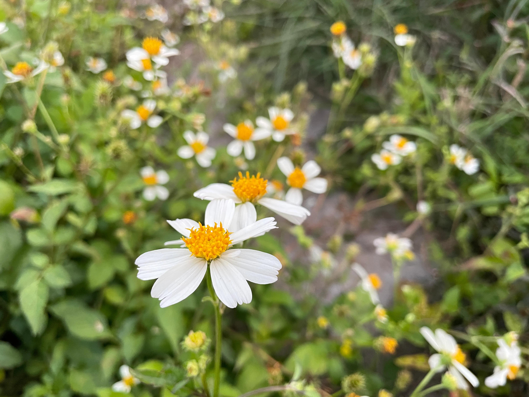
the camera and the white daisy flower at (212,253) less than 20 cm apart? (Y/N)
Y
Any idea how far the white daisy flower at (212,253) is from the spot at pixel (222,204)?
14 mm
